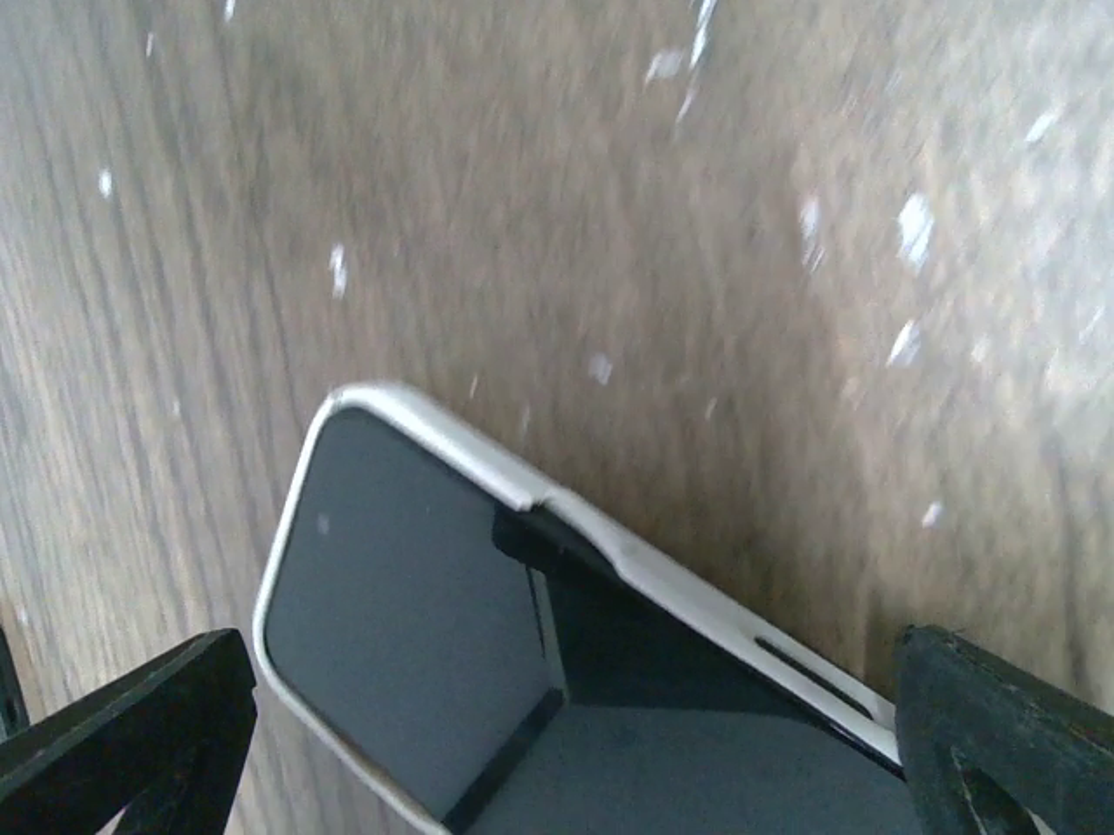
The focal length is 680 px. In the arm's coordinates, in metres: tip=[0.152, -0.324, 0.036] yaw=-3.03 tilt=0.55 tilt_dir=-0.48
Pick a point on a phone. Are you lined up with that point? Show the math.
Phone: at (505, 660)
Where the gripper would land: (618, 622)
Gap right in the image ~ -0.022 m
Gap up in the image ~ -0.012 m
Image right, in the arm's axes = (cos(yaw), sin(yaw)) = (cos(-3.03), sin(-3.03)) = (-0.994, -0.111)
Image up, in the arm's axes = (-sin(yaw), cos(yaw)) = (0.111, -0.994)
Move = gap right * image right + gap up * image up = -0.022 * (-0.994, -0.111) + (-0.012) * (0.111, -0.994) = (0.021, 0.014) m
New position = tip + move = (0.152, -0.324) + (0.021, 0.014) = (0.173, -0.310) m
Distance to move = sqrt(0.021**2 + 0.014**2) = 0.025 m
Lined up (within 0.02 m)? 0.025 >= 0.02, so no
